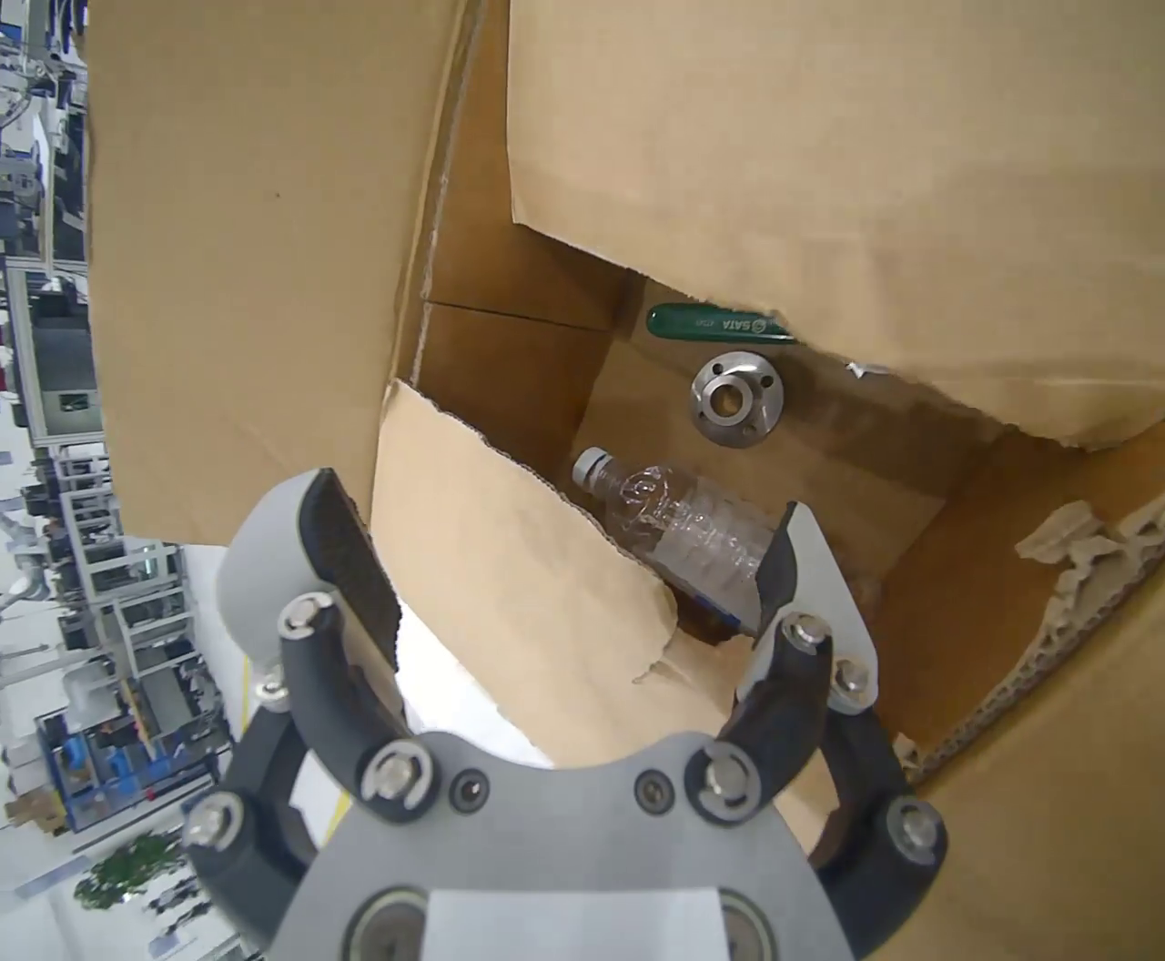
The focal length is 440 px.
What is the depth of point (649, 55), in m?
0.13
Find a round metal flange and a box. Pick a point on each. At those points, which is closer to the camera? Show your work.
Round metal flange: at (737, 398), depth ~ 27.0 cm
Box: at (226, 275), depth ~ 16.7 cm
Compare the depths: 16.7 < 27.0
Answer: box
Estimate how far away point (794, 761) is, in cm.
6.6
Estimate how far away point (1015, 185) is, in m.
0.09
